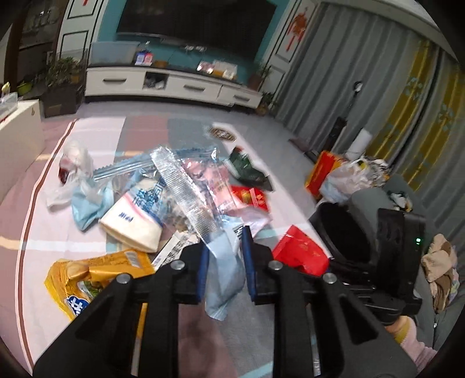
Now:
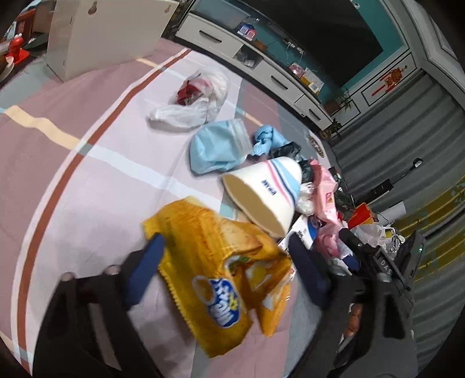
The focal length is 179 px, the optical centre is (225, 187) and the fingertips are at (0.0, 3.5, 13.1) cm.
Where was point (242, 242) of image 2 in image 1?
[74, 270]
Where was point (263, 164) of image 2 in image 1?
[121, 198]
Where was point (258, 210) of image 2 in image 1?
[124, 239]
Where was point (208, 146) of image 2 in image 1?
[79, 208]
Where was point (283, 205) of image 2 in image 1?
[141, 226]
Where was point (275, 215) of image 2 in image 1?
[132, 239]
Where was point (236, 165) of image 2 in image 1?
[106, 210]
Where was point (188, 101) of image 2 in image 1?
[65, 179]
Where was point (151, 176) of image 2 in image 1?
[59, 245]
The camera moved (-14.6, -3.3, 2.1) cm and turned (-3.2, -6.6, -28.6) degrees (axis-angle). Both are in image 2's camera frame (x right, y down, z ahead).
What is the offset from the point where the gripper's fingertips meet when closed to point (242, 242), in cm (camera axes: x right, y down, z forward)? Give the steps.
In image 1: (74, 270)
Lens distortion: too large to triangulate
Depth ≈ 9.8 cm
Right of the camera ≈ 1.0 cm
Down from the camera ≈ 3.2 cm
From the fingertips = (right, down, depth) - fingertips = (1.0, 3.2, 9.8) - (0.0, 3.5, 13.1) = (1.0, -0.3, -3.3) cm
Would the fingertips close on that exact spot? maybe
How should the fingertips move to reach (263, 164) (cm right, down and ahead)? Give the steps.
In image 1: (121, 198)
Lens distortion: too large to triangulate
Depth ≈ 20.1 cm
Right of the camera = (x - centre x) * depth / focal length = (263 - 225) * 20.1 / 179 = 4.3 cm
Down from the camera = (y - centre y) * depth / focal length = (164 - 187) * 20.1 / 179 = -2.6 cm
From the fingertips = (right, down, depth) - fingertips = (4.3, -2.6, 20.1) - (0.0, 3.5, 13.1) = (4.3, -6.1, 7.0) cm
Would the fingertips close on that exact spot? no
